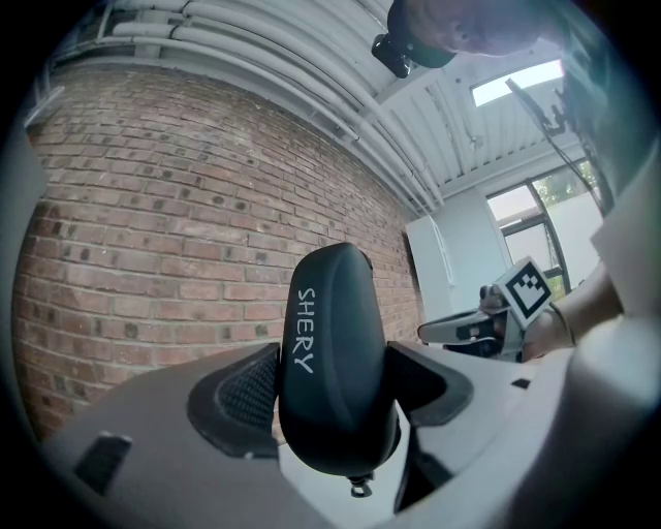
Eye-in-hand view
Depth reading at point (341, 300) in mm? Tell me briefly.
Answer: About 97mm from the camera.
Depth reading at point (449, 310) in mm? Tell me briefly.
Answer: About 1062mm from the camera.
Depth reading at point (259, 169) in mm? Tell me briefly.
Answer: About 572mm from the camera.
